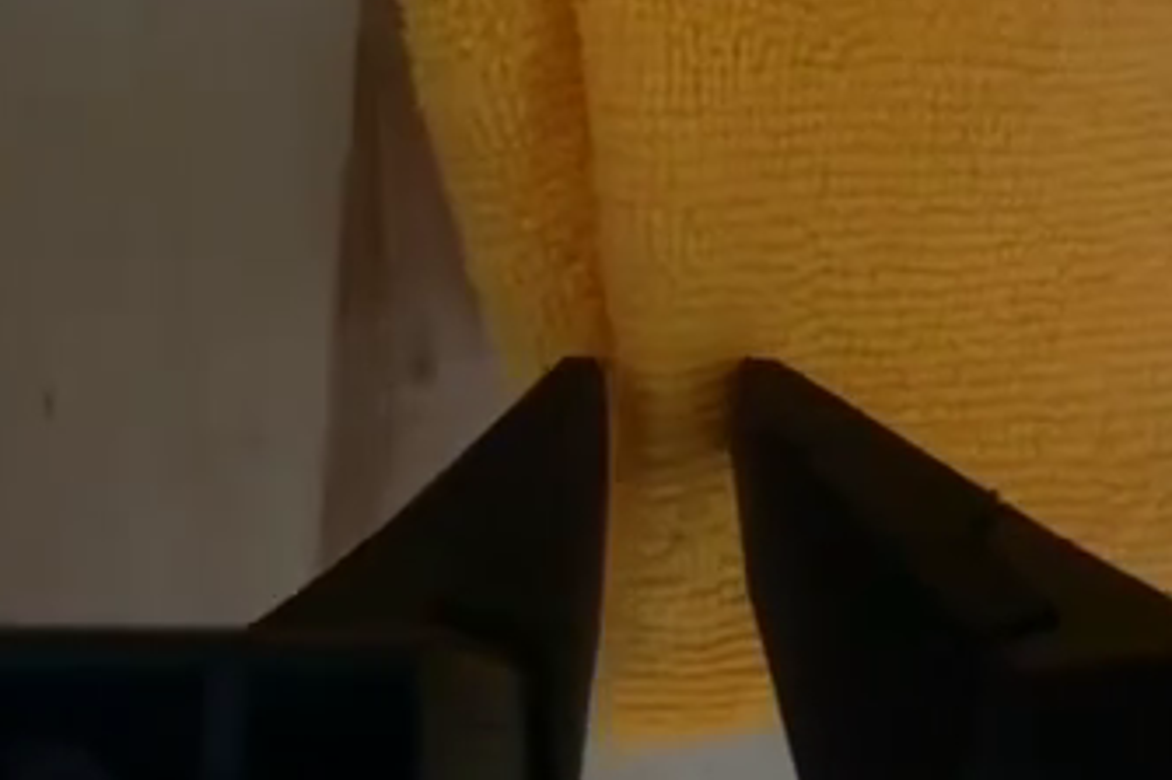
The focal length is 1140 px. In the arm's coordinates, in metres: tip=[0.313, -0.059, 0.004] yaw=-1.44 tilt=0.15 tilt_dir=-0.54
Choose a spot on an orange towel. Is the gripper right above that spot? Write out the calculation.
Orange towel: pixel (666, 376)
Where the gripper would land: (690, 424)
Offset right in the image ≈ -0.002 m
Offset up in the image ≈ 0.005 m
Image right, in the arm's axes = (cos(yaw), sin(yaw)) = (cos(-1.44), sin(-1.44)) = (0.130, -0.991)
Image up, in the arm's axes = (-sin(yaw), cos(yaw)) = (0.991, 0.130)
Move = offset right × image right + offset up × image up = -0.002 × (0.130, -0.991) + 0.005 × (0.991, 0.130) = (0.005, 0.003) m
New position = tip + move = (0.313, -0.059) + (0.005, 0.003) = (0.318, -0.056) m
Distance to move = √(0.005² + 0.003²) = 0.006 m
Lined up (within 0.02 m)? 0.006 < 0.02, so yes
